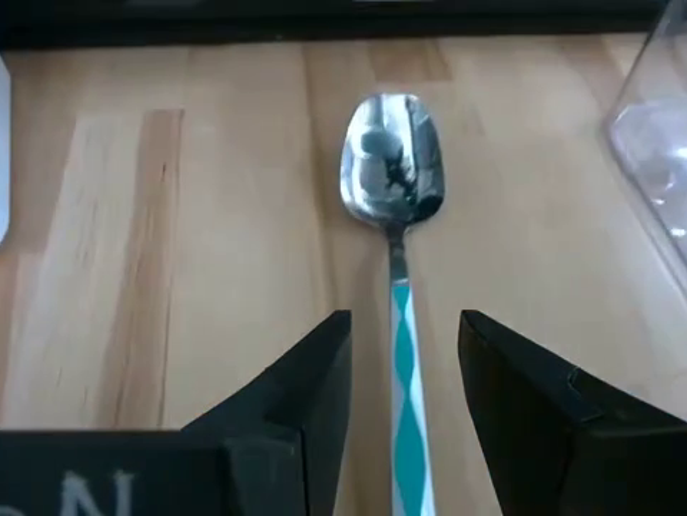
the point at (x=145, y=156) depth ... 0.191 metres
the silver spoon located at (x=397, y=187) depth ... 0.167 metres
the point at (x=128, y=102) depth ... 0.208 metres
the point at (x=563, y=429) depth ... 0.063 metres
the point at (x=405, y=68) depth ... 0.226 metres
